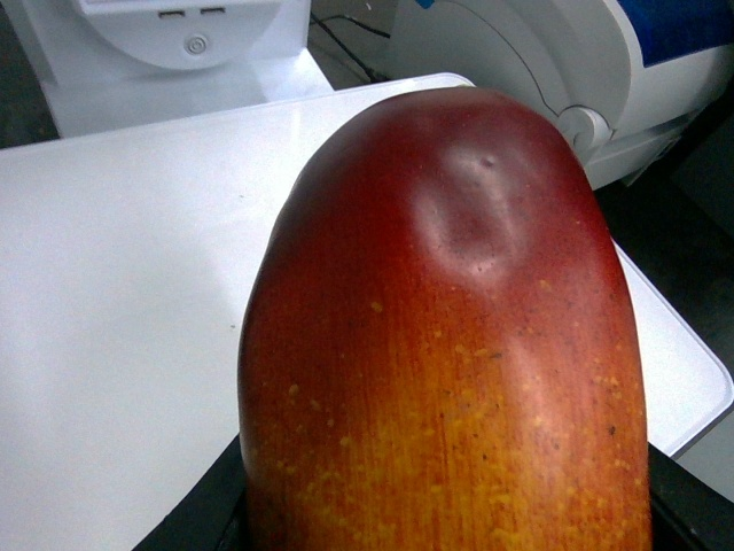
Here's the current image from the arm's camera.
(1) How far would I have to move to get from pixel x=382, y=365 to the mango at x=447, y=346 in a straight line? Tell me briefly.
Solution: It's about 9 millimeters.
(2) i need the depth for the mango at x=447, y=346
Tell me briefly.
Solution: 60 millimeters.
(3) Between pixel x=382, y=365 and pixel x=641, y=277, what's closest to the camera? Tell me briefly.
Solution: Going with pixel x=382, y=365.
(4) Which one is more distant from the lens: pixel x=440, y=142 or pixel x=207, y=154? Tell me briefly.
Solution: That would be pixel x=207, y=154.
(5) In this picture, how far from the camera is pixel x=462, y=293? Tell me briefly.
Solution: I'd estimate 61 millimeters.
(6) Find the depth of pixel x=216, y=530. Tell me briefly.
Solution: Maybe 63 millimeters.
